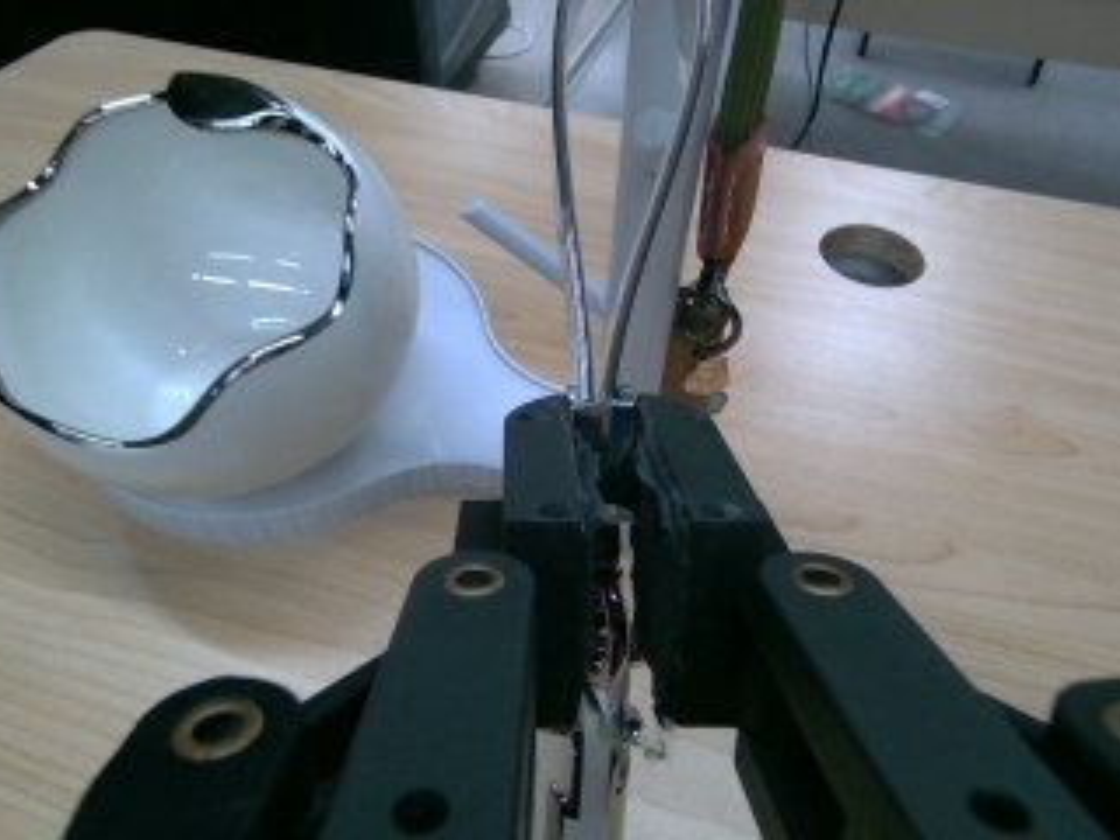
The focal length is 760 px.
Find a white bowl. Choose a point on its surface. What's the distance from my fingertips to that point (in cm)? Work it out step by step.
Where the fingertips would meet: at (601, 463), depth ~ 11.2 cm
White bowl: at (190, 274), depth ~ 27.9 cm
Ahead = object depth - fingertip depth = 27.9 - 11.2 = 16.7 cm
Right of the fingertips ~ -13.8 cm
Down from the fingertips ~ -6.0 cm
Distance = sqrt(ahead**2 + right**2 + down**2) = sqrt(16.7**2 + (-13.8)**2 + (-6.0)**2) = 22.5 cm
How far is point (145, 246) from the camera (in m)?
0.27
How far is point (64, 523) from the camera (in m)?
0.27
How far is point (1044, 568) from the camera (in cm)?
25.6
